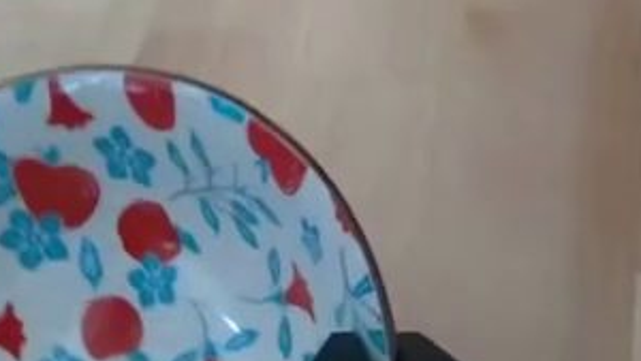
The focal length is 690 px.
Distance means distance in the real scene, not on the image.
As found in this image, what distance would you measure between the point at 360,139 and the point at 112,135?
0.07 metres

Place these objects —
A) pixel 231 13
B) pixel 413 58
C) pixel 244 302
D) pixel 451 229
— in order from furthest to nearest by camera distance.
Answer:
pixel 231 13, pixel 413 58, pixel 451 229, pixel 244 302

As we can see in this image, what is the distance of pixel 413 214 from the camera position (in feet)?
0.55

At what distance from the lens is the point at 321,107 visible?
0.19 m

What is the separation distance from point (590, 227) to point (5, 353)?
13.0cm

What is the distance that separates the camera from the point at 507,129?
17.4cm

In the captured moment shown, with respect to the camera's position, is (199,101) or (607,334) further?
(607,334)

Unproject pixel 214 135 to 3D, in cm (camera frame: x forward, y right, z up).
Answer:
(12.0, -1.8, 0.7)

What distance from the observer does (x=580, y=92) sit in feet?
0.57

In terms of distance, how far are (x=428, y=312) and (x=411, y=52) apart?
7.2 centimetres

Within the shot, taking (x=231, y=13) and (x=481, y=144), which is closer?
(x=481, y=144)

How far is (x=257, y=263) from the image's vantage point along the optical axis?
0.13 m

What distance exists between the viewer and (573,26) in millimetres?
183

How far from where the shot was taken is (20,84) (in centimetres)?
12.6

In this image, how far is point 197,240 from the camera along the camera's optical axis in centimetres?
13.3

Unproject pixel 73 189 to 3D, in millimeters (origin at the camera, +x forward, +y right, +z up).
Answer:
(134, -48, -2)

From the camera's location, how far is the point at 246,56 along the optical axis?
0.20 metres

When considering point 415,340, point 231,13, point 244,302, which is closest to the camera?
point 415,340

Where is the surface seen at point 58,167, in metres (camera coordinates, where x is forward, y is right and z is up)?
(0.132, -0.050, 0.002)

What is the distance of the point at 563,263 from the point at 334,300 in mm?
69

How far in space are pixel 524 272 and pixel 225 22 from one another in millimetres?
112

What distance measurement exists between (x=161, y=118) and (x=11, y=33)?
12.9cm

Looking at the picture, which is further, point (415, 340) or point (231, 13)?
point (231, 13)
